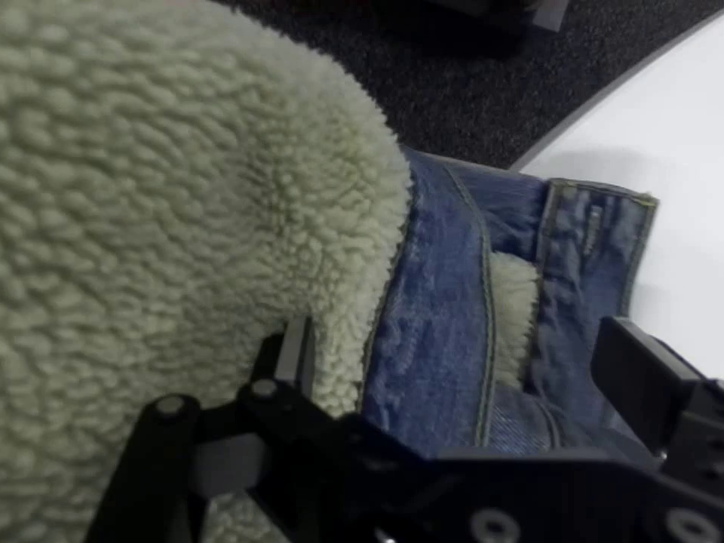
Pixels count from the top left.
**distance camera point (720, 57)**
approximately 257 mm

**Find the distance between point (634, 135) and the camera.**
approximately 259 mm

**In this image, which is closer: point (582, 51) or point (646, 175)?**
point (646, 175)

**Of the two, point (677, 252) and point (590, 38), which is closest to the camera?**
point (677, 252)

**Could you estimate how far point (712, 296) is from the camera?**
approximately 268 mm

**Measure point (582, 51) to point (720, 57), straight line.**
approximately 811 mm

